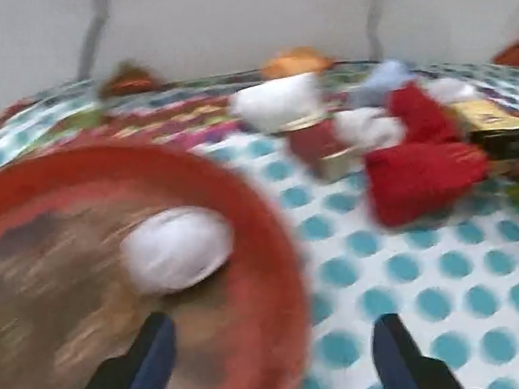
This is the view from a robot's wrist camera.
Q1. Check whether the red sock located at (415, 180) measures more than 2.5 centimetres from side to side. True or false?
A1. True

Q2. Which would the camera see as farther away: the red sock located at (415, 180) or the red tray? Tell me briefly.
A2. The red sock is farther.

